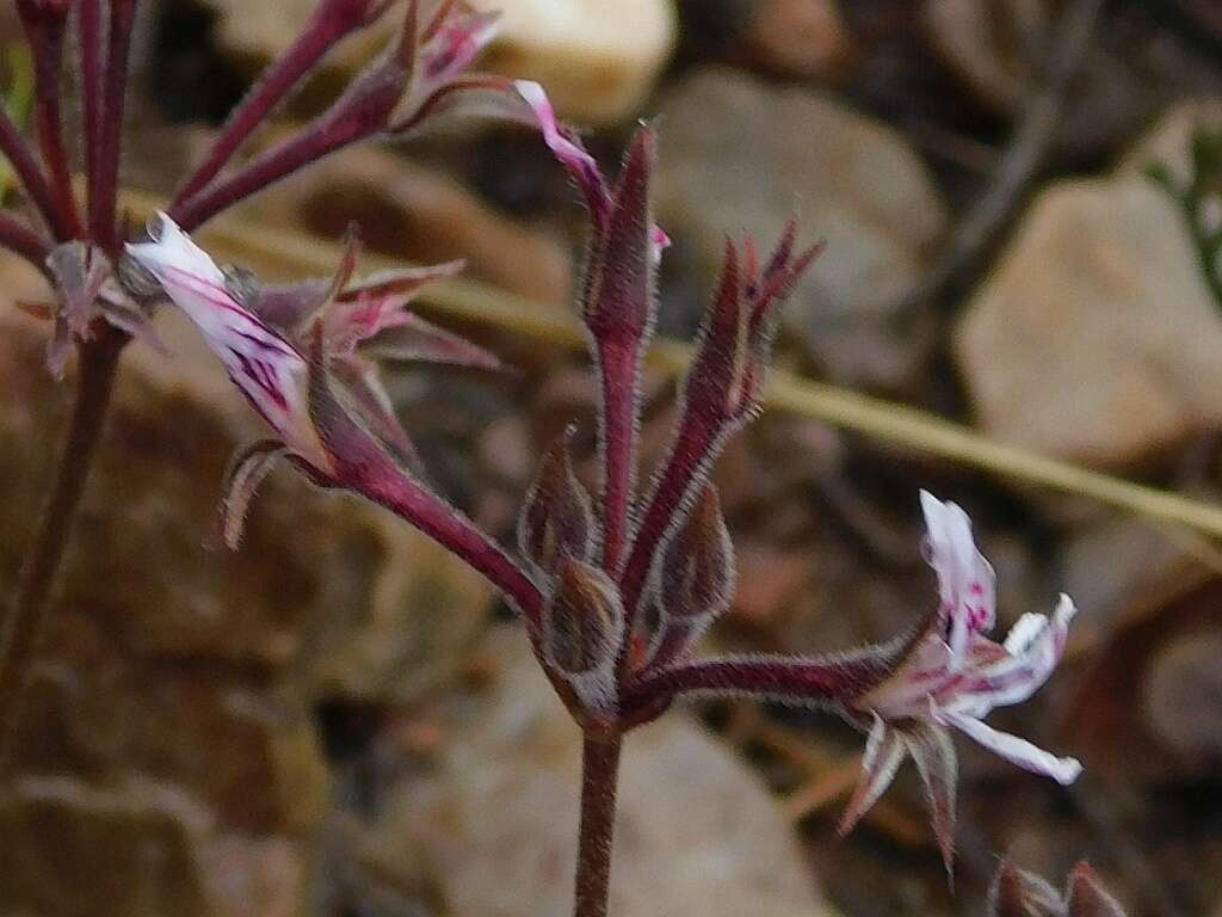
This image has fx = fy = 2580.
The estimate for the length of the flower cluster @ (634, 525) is 6 centimetres.
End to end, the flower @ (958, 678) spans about 2 centimetres.
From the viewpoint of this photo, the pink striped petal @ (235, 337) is 14 centimetres away.
